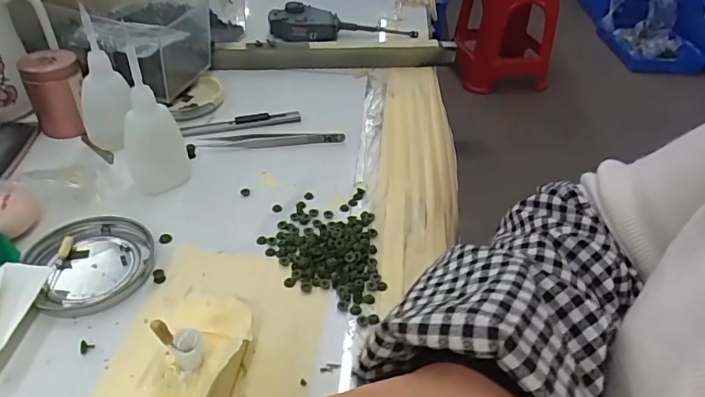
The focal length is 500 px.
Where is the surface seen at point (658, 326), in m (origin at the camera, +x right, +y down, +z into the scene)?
(0.144, 0.060, 0.235)

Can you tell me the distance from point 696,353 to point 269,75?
18.46 inches

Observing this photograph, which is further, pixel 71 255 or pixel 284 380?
pixel 71 255

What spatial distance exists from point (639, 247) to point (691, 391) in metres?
0.112

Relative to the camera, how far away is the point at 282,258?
1.111 ft

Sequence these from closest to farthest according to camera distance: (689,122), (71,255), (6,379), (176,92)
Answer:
(6,379)
(71,255)
(176,92)
(689,122)

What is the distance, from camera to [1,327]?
0.271 m

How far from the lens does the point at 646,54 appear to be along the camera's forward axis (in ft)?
8.068

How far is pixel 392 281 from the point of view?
0.329m

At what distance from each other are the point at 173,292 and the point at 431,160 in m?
0.234

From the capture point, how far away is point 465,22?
235.0 centimetres

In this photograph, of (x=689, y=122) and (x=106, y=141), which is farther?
(x=689, y=122)

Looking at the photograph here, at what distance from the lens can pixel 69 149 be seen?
1.417 feet

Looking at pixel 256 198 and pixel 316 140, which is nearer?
pixel 256 198

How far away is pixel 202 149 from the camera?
0.434 metres

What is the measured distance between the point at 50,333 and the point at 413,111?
349mm

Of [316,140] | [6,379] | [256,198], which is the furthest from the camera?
[316,140]

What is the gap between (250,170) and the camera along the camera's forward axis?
0.414 m

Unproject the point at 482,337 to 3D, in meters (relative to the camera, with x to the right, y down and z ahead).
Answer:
(0.050, 0.053, 0.192)

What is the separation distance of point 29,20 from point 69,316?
0.956 ft

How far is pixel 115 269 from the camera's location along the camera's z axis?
32.4cm

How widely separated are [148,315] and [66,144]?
0.222 m

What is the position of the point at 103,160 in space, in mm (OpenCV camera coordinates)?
(-207, -31, 414)
